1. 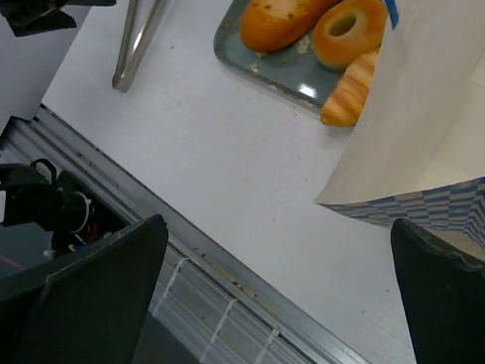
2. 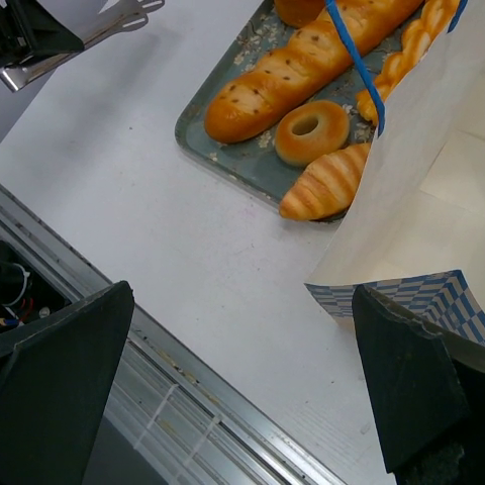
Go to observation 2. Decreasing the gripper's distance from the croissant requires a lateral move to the right.
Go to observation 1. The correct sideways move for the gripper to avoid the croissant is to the left.
